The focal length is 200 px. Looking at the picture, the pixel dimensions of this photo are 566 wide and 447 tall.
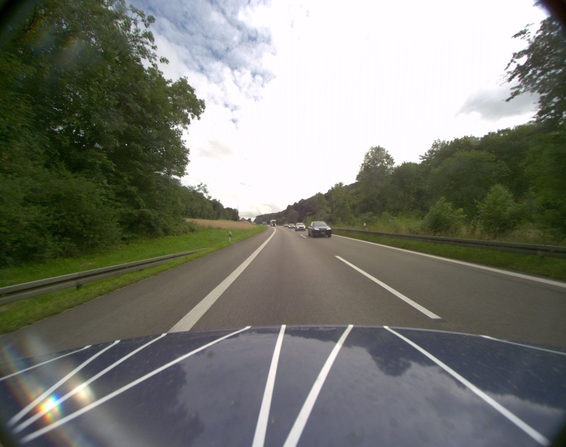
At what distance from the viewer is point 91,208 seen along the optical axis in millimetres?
9020

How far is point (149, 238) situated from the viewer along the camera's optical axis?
595 inches

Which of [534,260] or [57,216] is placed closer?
[534,260]

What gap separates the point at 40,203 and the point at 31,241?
4.99 feet

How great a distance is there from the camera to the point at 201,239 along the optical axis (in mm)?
16981

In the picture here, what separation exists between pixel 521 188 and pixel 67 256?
165ft

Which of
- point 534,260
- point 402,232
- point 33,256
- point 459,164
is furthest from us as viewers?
point 459,164

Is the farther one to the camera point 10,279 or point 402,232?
point 402,232

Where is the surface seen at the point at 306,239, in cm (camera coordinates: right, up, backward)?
(218, -134, -1899)

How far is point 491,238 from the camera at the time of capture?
8697mm

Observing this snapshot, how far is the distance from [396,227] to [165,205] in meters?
18.9

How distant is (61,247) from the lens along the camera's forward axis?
807 centimetres

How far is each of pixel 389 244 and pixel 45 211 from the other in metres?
16.4

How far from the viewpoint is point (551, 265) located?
5.22 meters

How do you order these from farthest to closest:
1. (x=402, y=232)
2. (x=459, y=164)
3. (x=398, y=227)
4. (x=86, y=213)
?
(x=459, y=164)
(x=398, y=227)
(x=402, y=232)
(x=86, y=213)

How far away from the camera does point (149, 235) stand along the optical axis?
15124 millimetres

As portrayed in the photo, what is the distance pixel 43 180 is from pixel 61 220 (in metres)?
1.72

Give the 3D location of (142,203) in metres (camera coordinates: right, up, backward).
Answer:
(-9.27, 1.49, -13.03)

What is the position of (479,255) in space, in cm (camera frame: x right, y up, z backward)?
(686, -104, -699)

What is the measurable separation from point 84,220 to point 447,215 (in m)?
19.7

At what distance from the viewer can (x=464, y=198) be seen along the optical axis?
27218mm

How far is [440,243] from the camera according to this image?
9062 millimetres

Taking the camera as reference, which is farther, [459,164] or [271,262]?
[459,164]
